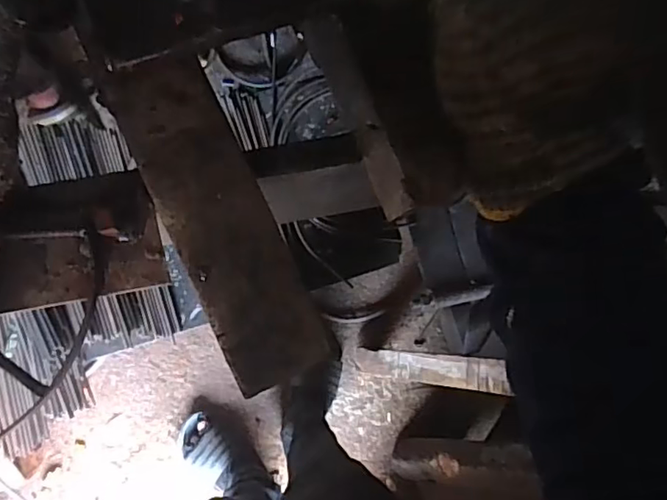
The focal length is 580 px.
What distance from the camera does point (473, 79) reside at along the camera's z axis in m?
0.234

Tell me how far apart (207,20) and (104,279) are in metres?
0.140

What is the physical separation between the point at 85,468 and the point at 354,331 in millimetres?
634

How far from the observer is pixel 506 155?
25.7 cm

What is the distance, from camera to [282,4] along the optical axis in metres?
0.290

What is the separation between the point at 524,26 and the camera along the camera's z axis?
219 millimetres

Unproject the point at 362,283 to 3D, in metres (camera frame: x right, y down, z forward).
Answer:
(0.063, 0.074, 1.291)

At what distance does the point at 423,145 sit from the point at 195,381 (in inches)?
41.65

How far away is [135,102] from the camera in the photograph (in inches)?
10.58

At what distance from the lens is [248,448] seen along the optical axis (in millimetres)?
1177

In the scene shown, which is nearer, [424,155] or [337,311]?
[424,155]

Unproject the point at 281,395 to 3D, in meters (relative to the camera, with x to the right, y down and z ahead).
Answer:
(-0.114, 0.315, 1.248)

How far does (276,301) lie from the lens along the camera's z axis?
0.271 metres

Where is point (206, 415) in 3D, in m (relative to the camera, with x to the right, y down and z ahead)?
(-0.267, 0.347, 1.189)

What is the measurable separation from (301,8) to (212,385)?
41.70 inches

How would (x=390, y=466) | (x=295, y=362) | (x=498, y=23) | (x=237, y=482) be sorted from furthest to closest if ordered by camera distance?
(x=390, y=466) > (x=237, y=482) > (x=295, y=362) > (x=498, y=23)

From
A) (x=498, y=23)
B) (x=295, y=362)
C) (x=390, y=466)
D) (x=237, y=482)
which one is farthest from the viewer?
(x=390, y=466)

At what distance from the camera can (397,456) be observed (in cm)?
125.3

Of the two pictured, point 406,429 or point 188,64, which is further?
point 406,429

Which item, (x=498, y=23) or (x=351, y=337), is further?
(x=351, y=337)

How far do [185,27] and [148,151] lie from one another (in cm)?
6.1

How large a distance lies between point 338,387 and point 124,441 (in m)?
0.465

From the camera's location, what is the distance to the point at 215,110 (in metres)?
0.276
